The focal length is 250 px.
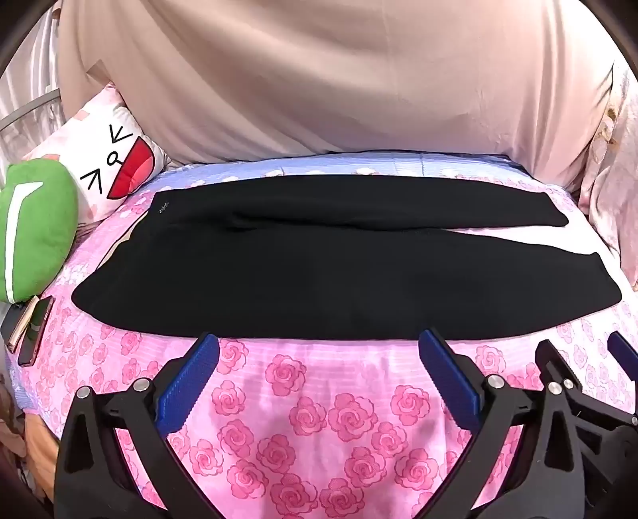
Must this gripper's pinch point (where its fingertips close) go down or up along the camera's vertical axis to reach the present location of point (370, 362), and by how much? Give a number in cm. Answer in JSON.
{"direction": "down", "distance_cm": 5.4}

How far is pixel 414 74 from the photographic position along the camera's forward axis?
320 millimetres

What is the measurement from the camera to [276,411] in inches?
6.54

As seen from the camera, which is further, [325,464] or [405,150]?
[405,150]

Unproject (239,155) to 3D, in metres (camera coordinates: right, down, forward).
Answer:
(-0.196, -0.260, 0.557)

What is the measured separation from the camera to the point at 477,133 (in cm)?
40.4

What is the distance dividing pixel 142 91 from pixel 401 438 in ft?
2.64

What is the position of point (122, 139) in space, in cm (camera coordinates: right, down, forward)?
(-51.1, -31.2, 43.1)

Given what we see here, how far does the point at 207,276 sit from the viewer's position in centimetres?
27.2

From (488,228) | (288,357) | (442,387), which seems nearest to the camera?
(442,387)

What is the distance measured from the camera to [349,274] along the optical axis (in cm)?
26.1

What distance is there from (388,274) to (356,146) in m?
0.37

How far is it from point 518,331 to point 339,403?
201 mm

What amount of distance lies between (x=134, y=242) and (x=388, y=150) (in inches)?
22.31

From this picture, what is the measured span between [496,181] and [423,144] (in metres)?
0.19

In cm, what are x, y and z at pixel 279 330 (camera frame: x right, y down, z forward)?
(-3.6, 6.6, 22.2)

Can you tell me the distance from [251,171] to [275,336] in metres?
0.42

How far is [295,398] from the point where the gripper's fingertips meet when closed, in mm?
91

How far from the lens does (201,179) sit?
532mm

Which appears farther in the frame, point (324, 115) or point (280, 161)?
point (280, 161)

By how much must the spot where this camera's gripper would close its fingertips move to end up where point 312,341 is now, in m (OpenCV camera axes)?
(-0.004, 0.039, 0.084)

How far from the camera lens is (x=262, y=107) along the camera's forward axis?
43.0 cm

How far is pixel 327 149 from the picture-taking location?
0.52 meters

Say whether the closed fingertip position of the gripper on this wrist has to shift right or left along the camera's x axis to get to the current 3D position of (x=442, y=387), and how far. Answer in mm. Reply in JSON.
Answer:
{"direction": "right", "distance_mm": 51}

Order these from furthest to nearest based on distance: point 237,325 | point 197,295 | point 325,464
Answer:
point 197,295 > point 237,325 > point 325,464

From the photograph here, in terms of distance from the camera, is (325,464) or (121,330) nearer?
(325,464)

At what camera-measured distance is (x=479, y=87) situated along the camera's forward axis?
311mm
